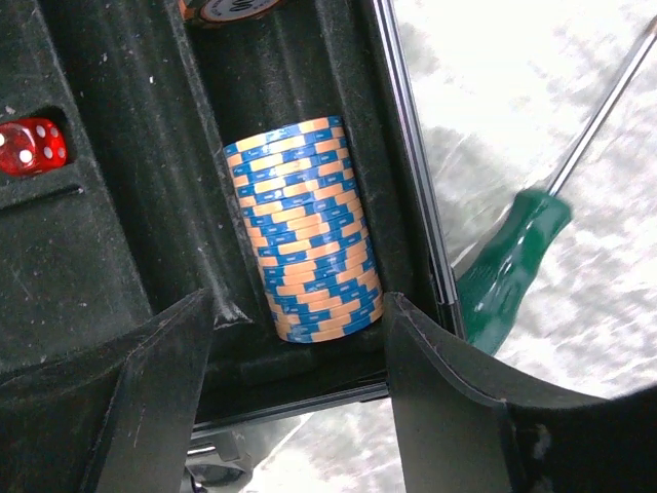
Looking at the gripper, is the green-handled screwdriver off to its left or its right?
Hmm, right.
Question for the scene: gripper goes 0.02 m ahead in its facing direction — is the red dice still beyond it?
Yes
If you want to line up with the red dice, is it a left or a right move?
For the red dice, it's left.
